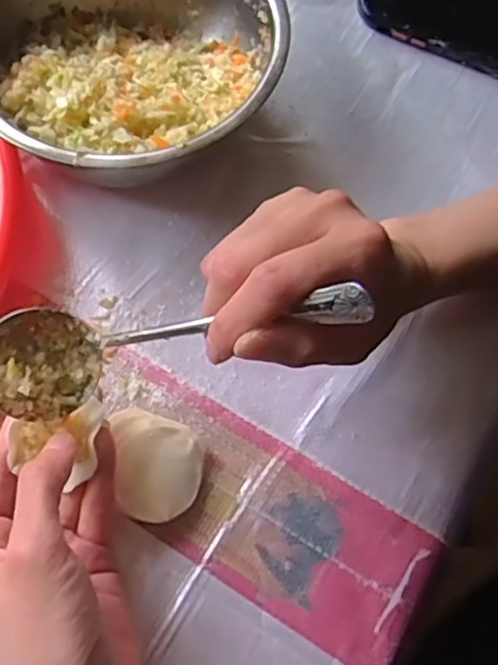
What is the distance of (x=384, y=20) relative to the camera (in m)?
0.451

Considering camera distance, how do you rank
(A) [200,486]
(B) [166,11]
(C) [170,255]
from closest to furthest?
(A) [200,486] → (C) [170,255] → (B) [166,11]

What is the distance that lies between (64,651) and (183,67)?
31.5 cm

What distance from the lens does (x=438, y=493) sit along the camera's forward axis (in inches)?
13.97

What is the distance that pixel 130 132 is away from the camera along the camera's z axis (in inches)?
13.67

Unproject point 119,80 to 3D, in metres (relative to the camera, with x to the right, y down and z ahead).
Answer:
(-0.078, -0.152, 0.377)

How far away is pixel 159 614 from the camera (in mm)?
330

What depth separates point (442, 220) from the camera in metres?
0.346

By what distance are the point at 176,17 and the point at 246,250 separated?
0.269 metres

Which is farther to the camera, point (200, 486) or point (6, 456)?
point (200, 486)

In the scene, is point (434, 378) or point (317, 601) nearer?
point (317, 601)

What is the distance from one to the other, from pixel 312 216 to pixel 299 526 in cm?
16.8

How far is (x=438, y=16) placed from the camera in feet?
1.480

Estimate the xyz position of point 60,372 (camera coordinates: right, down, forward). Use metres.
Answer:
(-0.088, 0.018, 0.304)

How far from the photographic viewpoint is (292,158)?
1.366 feet

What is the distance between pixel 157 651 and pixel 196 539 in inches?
2.03

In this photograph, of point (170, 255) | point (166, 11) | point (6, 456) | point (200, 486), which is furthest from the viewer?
point (166, 11)

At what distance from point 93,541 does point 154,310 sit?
128 mm

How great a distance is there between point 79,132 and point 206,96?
8.2 cm

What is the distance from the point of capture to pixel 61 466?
281mm

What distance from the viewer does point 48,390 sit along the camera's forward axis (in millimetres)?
298

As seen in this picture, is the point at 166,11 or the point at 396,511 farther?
the point at 166,11

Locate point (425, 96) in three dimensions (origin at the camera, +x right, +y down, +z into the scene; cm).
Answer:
(12.1, -16.3, 44.2)
